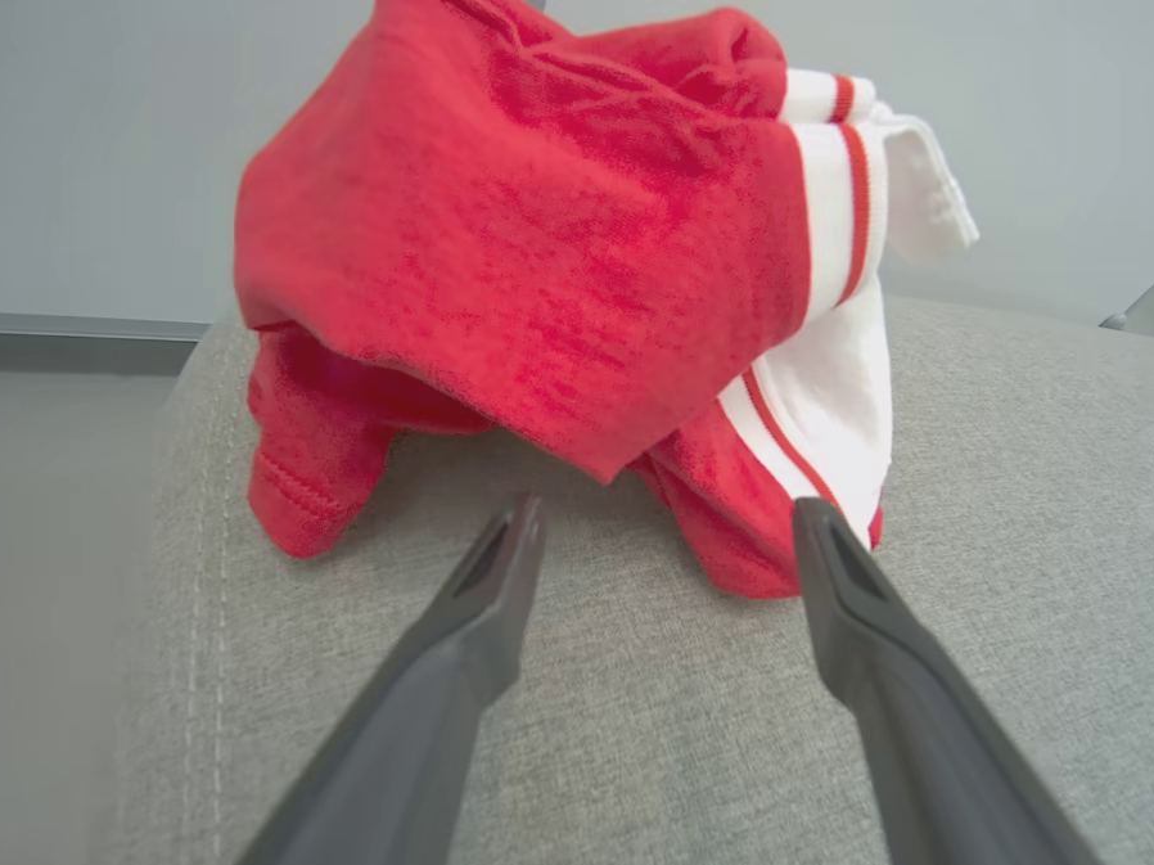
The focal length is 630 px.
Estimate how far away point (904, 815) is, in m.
0.065
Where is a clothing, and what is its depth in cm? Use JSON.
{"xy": [557, 239], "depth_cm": 10.7}
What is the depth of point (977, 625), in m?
0.190
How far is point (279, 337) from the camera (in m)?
0.142
